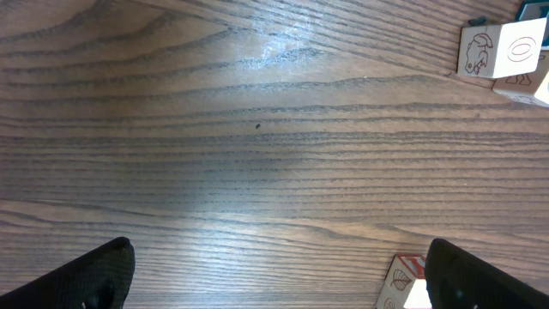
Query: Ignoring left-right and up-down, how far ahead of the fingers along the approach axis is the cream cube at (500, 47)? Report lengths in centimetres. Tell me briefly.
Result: About 10.1 cm along the axis.
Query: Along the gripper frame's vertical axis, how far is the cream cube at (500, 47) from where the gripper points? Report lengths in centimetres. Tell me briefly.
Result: Should be 5.8 cm up.
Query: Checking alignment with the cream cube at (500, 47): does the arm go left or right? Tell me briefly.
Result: right
